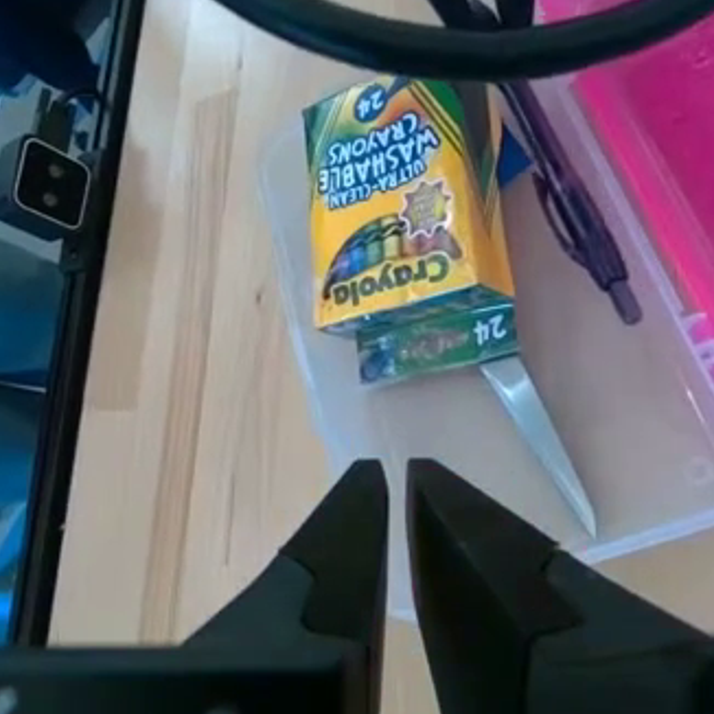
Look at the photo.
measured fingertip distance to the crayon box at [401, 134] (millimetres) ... 190
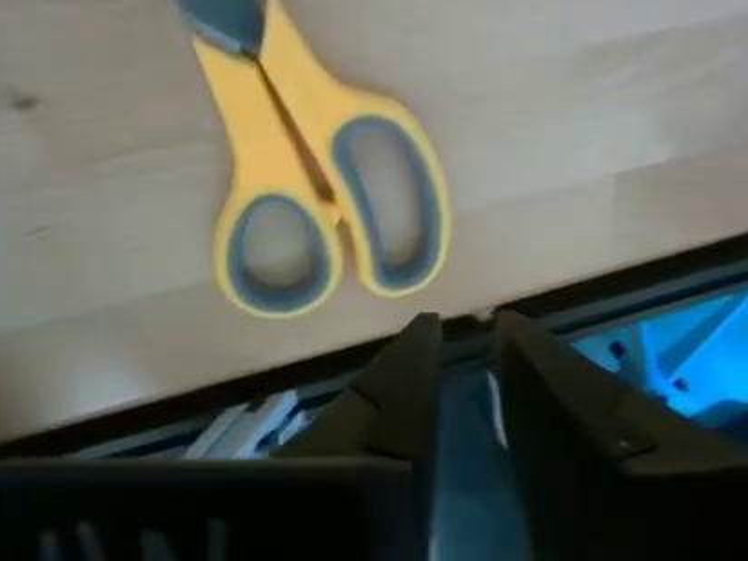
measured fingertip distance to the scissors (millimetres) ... 84
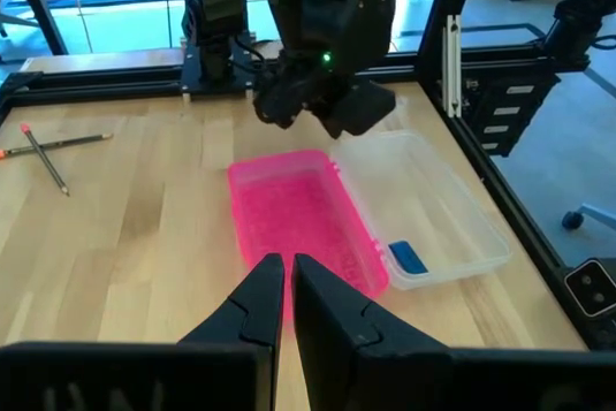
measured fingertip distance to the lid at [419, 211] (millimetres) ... 404
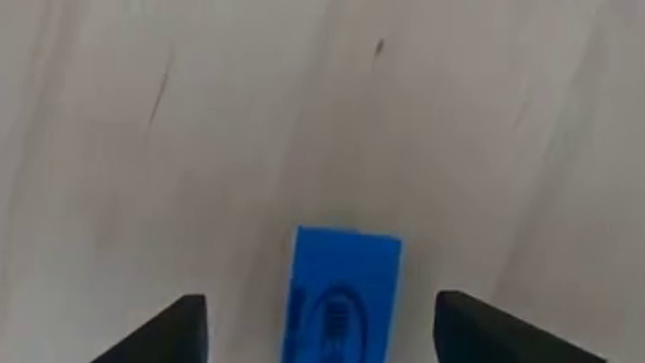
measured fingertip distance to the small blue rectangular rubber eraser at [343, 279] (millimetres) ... 9
